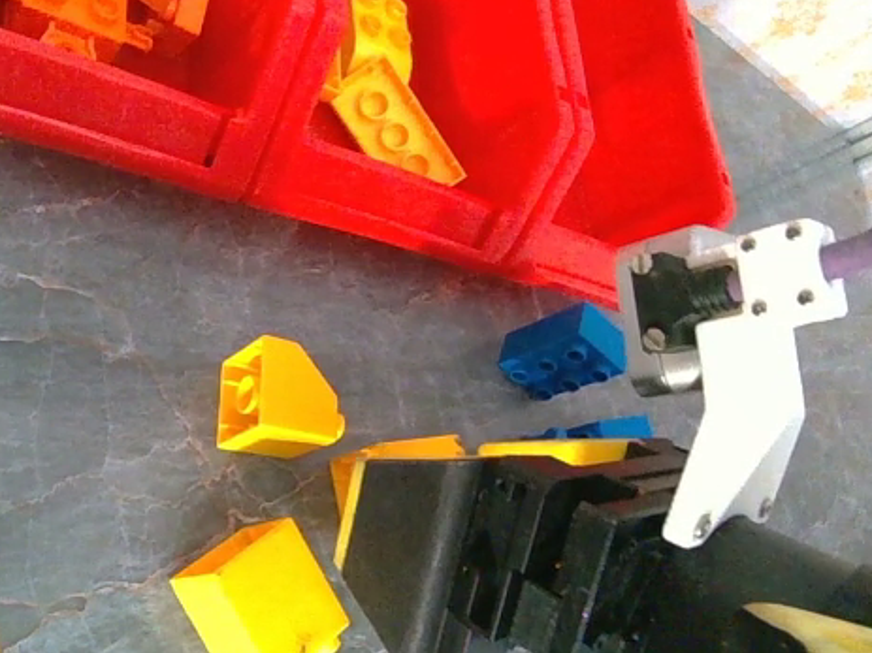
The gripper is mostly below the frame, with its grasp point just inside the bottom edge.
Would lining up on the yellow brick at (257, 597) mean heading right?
No.
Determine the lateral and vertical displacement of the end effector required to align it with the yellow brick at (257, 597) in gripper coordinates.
0.028m to the left; 0.079m down.
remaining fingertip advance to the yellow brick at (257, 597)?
~0.094m.
